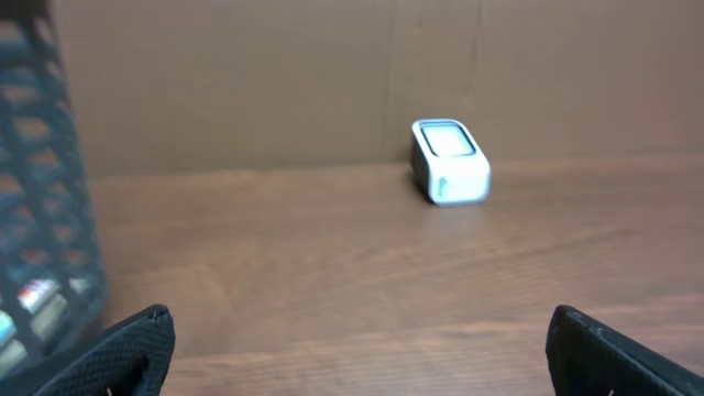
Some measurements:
teleop check: sideways distance from claw to the grey plastic basket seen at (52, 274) (cm)? Reply in plain English.
19.5 cm to the left to line up with the grey plastic basket.
fingertips to the grey plastic basket, forward component along the approach axis only (cm)? Tell me briefly.
The grey plastic basket: 11.4 cm.
